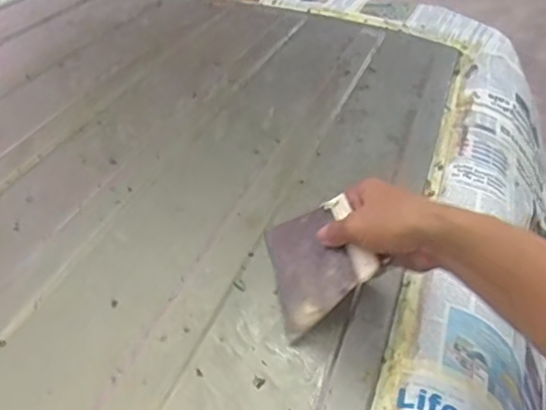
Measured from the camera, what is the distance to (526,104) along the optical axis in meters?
0.937

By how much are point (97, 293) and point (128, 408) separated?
0.126m

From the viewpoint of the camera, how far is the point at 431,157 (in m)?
0.768

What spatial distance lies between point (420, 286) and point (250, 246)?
17.4 cm

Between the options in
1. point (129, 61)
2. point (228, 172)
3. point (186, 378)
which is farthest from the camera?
point (129, 61)

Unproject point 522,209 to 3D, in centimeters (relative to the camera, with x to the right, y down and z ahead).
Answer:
(31.7, 0.6, 73.4)

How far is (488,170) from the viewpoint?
728 millimetres

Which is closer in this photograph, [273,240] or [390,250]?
[390,250]

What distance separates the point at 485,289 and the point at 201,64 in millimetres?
636

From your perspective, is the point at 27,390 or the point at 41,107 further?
the point at 41,107

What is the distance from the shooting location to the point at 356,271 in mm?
506

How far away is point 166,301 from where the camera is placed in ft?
1.731

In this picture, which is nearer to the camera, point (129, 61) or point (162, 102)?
point (162, 102)

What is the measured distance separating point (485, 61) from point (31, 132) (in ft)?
2.412

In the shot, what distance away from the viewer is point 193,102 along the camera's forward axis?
0.820m

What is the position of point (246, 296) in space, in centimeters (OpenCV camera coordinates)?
(-2.5, 8.5, 54.0)

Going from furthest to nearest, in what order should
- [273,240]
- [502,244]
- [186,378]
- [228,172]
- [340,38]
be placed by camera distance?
[340,38] → [228,172] → [273,240] → [186,378] → [502,244]

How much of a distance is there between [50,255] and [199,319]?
6.83 inches

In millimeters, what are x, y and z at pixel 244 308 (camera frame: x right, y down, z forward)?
(-26, 95, 529)

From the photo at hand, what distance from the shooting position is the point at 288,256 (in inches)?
22.01

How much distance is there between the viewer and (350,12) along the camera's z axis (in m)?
1.160

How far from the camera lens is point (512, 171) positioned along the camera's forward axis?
0.774 metres

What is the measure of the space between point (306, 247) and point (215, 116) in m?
0.299
